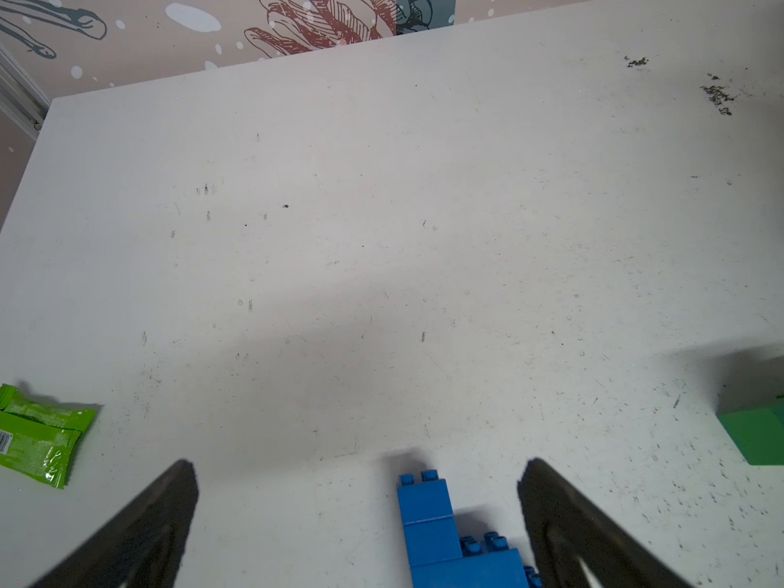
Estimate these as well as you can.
### In the image from the wrist camera, what shift lines the gripper up on the blue lego at column 451, row 560?
A: left: 5.5 cm, down: 12.9 cm
B: right: 5.5 cm, up: 12.9 cm
C: right: 5.5 cm, down: 12.9 cm
D: left: 5.5 cm, up: 12.9 cm
C

### Please say whether the green packet lies to the right of the robot's hand.
A: No
B: Yes
A

### How far in front of the end effector tip, along its axis, is the green packet?
A: 11.7 cm
B: 17.6 cm
A

### From the camera, how far is the blue lego at column 451, row 560?
A: 69.4 cm
B: 10.0 cm
C: 36.3 cm
D: 19.0 cm
D

